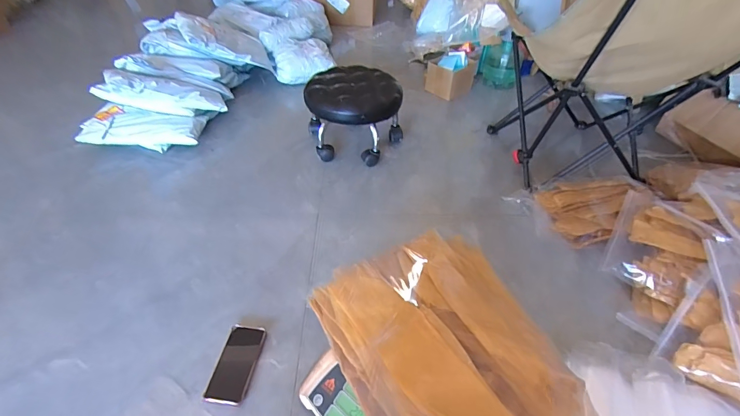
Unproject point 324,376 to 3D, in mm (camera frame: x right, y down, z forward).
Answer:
(-86, 315, 725)

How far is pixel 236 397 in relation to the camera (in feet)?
2.413

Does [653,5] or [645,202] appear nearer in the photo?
[653,5]

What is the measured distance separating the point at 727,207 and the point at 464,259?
0.718 metres

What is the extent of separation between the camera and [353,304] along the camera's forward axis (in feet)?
2.014

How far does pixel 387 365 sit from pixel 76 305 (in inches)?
30.57

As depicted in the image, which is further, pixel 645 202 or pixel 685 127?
pixel 685 127

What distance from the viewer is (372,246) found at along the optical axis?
1.034 m

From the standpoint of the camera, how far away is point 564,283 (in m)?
0.997

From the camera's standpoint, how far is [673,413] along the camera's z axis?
695 mm

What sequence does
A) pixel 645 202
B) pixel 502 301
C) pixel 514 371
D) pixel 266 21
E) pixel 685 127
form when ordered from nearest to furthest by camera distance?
pixel 514 371 < pixel 502 301 < pixel 645 202 < pixel 685 127 < pixel 266 21

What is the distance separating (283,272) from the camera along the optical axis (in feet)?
3.138

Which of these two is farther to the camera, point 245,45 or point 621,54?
point 245,45

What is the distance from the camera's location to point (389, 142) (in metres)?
1.368

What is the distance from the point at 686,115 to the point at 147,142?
1.793 meters

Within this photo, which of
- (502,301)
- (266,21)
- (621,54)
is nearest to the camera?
(502,301)

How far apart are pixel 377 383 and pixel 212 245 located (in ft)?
2.183

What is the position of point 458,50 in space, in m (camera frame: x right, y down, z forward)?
(0.369, -0.653, 1.611)

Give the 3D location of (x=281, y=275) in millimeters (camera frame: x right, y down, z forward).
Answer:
(-216, 166, 949)

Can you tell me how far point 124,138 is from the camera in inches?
48.57

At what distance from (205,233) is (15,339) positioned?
426 mm

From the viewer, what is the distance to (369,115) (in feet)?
3.824

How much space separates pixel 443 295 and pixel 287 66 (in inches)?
52.62
